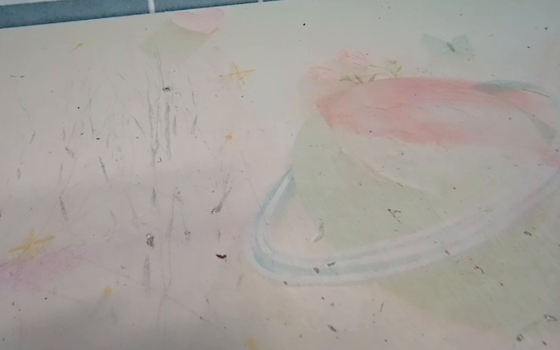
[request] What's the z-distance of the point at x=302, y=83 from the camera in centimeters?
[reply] 32.9 cm.
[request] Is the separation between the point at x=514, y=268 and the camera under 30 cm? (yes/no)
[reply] Yes.
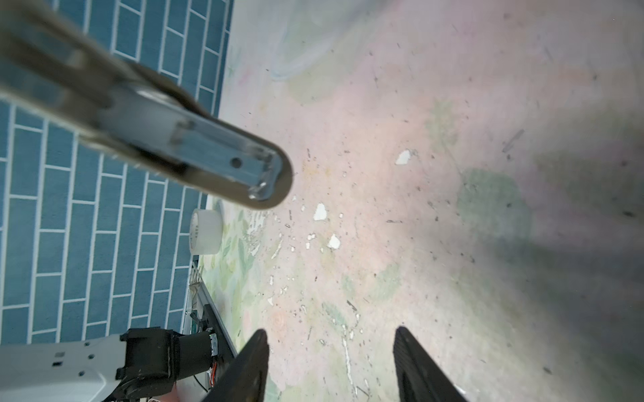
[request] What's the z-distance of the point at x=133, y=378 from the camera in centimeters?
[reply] 30.3 cm.
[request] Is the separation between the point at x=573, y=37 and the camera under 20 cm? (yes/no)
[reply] Yes.
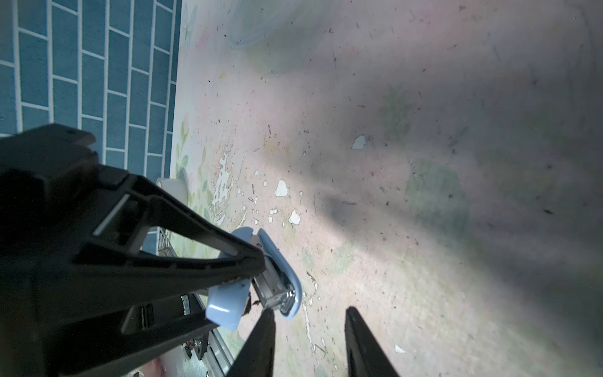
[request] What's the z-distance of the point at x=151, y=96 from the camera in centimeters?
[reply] 55.2 cm.
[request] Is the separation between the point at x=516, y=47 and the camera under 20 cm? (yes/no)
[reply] Yes.
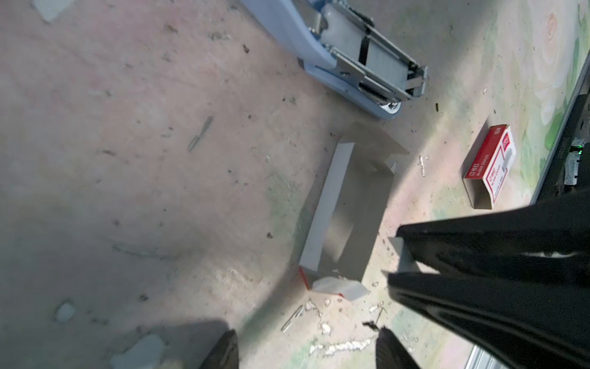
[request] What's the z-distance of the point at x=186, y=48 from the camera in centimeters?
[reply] 8.2 cm.
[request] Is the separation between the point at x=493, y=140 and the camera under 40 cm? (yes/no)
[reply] Yes.
